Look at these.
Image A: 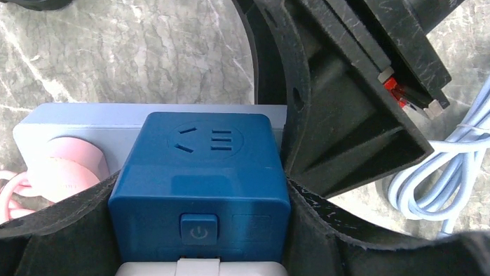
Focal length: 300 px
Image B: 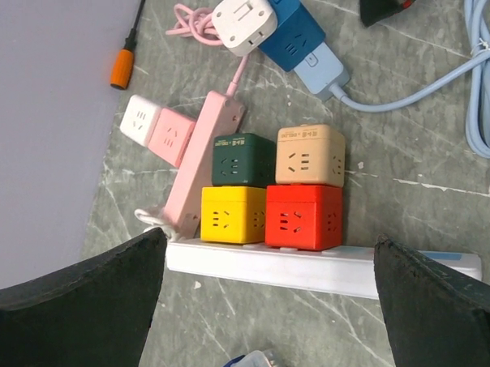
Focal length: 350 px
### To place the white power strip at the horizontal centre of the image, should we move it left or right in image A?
right

